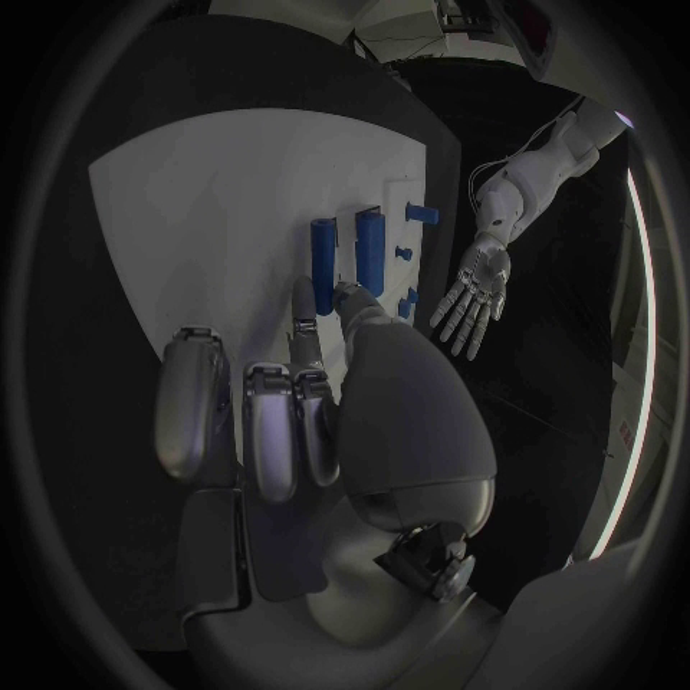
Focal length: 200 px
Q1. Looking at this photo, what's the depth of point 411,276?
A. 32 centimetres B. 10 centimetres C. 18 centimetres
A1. A

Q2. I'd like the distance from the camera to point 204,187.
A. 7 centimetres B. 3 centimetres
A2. A

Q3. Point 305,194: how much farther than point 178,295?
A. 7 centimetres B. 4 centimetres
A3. B

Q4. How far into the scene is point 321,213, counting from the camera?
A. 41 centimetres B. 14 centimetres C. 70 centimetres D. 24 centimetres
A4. B

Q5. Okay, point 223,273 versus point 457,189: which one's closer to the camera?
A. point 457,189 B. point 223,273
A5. B

